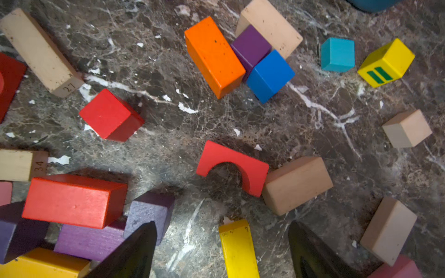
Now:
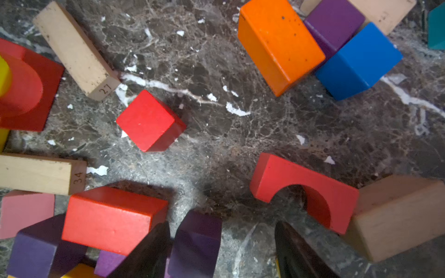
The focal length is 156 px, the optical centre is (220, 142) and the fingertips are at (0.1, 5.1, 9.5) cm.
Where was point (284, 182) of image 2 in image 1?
[217, 160]
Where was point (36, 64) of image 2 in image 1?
out of view
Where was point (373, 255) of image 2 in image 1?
[279, 210]
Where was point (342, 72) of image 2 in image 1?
[259, 83]
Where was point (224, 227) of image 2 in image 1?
[177, 204]
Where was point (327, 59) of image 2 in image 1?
[248, 72]
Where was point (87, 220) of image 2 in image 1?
[48, 198]
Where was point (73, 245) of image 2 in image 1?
[34, 224]
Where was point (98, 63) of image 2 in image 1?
[62, 64]
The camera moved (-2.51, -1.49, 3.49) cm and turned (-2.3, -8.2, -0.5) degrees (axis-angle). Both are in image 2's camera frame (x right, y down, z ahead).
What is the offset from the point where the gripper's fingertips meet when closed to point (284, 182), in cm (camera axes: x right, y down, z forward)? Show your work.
Same point in image 1: (217, 160)
Lens distortion: small
Without the rotation = (217, 160) rotated by (2.3, 8.2, 0.5) degrees = (239, 154)
Parallax in x = 239 - 284 = -45 px
Pixels from centre = 239 - 220 = 19 px
Depth = (focal length * move right - pixels from centre * move ahead) / parallax = (156 * (-2.51) - 19 * 3.49) / (-45) = (-391.56 - 66.31) / (-45) = -457.87 / (-45) = 10.2 cm
Right of the camera ≈ 4.2 cm
Down from the camera ≈ 2.4 cm
Offset = (right, down, depth) - fingertips = (4.2, 2.4, 10.2) - (0.1, 5.1, 9.5) = (4.1, -2.7, 0.7) cm
Between the fingers? no
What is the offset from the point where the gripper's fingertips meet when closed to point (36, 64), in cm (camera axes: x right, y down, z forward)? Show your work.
Same point in image 1: out of view, so can't triangulate
Depth ≈ 12.1 cm
Right of the camera ≈ -14.3 cm
Down from the camera ≈ -5.7 cm
Offset = (right, down, depth) - fingertips = (-14.3, -5.7, 12.1) - (0.1, 5.1, 9.5) = (-14.4, -10.8, 2.6) cm
Between the fingers? no
